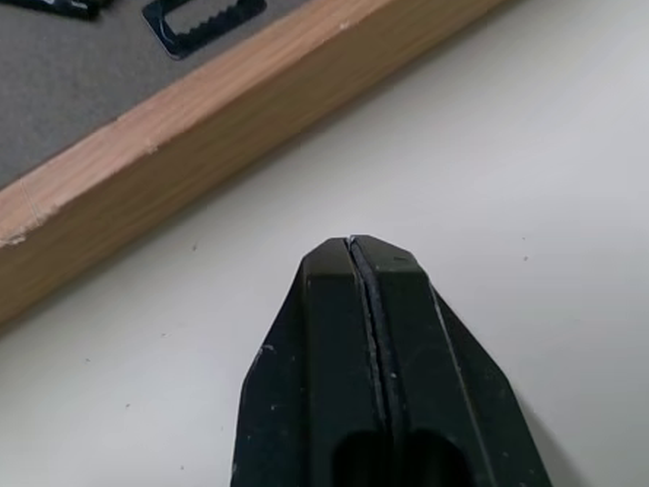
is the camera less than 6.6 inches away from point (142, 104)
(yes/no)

Yes.

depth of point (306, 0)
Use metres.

0.107 metres.

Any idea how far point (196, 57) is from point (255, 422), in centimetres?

7.3 centimetres.

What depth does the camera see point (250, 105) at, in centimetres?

10.5 centimetres.

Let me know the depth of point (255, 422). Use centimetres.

6.2 centimetres.

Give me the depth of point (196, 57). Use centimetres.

10.7 centimetres.

